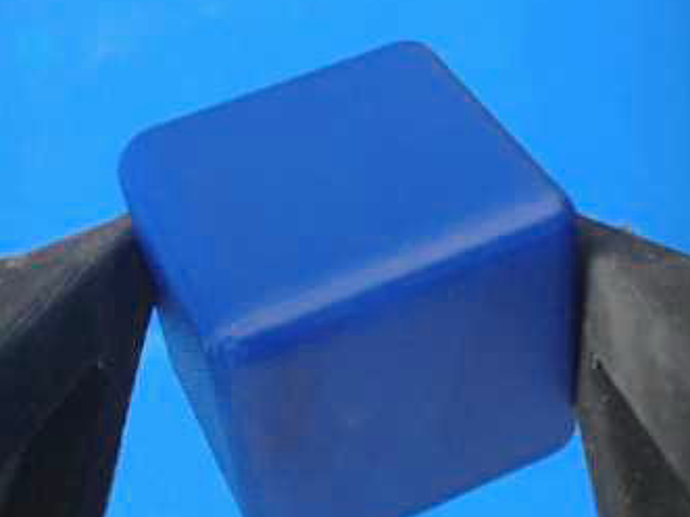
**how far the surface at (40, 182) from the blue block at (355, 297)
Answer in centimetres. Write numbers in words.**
Twenty-eight centimetres

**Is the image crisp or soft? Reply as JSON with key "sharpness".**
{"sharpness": "soft"}

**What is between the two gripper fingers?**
A blue block is between the two gripper fingers.

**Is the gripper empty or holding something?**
The gripper is holding something.

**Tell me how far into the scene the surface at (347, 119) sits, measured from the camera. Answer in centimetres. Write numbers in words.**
Fifteen centimetres

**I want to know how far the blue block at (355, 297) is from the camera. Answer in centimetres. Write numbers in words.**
Thirteen centimetres

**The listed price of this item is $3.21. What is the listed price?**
The listed price is $3.21.

